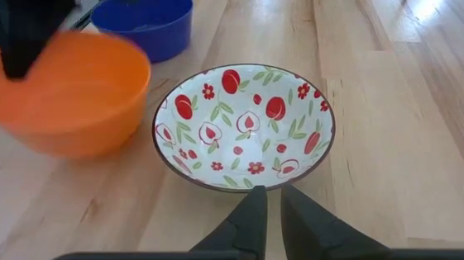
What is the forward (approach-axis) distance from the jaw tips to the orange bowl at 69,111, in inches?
5.9

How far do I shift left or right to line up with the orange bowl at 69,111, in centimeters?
18.0 to the left

